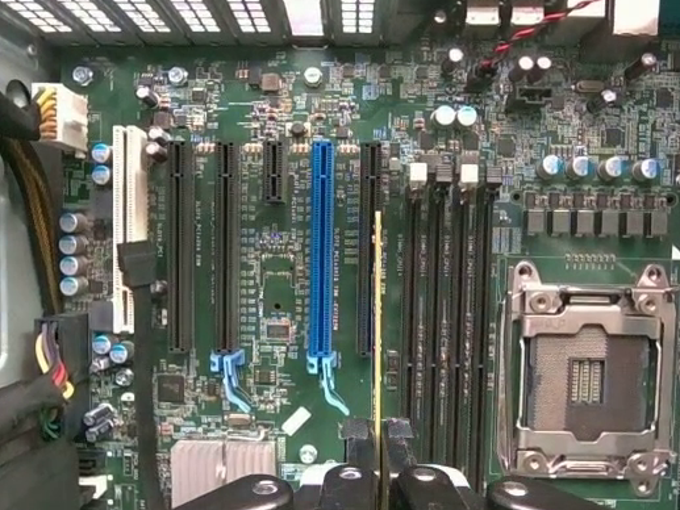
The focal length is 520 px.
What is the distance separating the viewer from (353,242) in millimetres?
226

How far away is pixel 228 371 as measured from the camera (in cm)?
21.3

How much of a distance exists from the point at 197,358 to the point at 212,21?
0.139m

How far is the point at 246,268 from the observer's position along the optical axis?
0.746 ft

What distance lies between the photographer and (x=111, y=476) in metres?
0.230

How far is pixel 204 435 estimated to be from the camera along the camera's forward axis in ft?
0.752

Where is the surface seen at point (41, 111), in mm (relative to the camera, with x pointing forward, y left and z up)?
(191, 109, 53)

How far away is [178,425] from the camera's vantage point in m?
0.229

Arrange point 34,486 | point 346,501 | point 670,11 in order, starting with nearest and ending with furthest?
point 346,501 < point 34,486 < point 670,11

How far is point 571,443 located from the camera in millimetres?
219

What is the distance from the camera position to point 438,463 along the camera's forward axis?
22.1 centimetres

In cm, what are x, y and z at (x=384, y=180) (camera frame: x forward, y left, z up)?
(22.5, -1.9, 3.2)

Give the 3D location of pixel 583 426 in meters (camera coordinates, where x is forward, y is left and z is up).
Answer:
(0.220, -0.106, -0.075)

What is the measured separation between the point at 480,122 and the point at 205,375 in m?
0.163

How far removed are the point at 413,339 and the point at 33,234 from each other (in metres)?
0.167

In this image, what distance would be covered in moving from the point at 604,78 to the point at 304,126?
0.130 m

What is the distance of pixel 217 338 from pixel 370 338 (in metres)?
0.065

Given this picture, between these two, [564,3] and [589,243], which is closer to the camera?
[564,3]

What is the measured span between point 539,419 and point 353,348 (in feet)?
0.285

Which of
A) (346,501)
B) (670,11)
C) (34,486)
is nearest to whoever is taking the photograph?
(346,501)

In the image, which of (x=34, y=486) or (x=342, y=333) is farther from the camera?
(x=342, y=333)

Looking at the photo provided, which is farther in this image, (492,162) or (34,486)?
(492,162)

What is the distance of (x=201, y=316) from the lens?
0.228 metres
